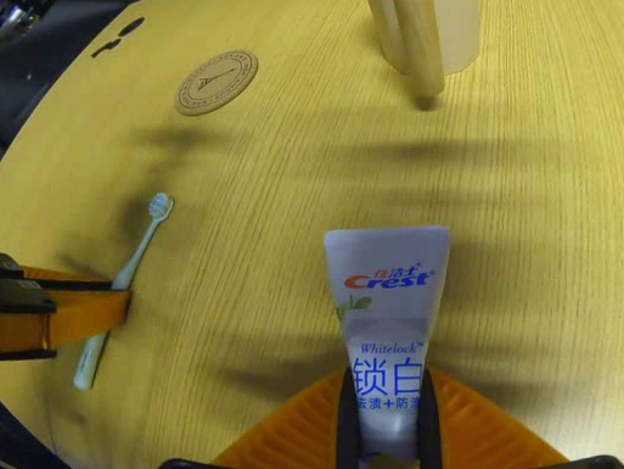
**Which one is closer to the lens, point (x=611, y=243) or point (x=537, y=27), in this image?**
point (x=611, y=243)

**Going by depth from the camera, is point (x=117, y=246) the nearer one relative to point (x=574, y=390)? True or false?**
False

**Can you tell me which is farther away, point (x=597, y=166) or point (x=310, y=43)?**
point (x=310, y=43)

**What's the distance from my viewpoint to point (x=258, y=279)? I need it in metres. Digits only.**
0.235

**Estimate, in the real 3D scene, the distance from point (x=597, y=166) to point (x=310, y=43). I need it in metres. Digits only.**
0.277

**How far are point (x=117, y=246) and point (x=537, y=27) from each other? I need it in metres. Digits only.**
0.405

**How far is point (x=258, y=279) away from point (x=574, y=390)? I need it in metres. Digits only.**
0.188

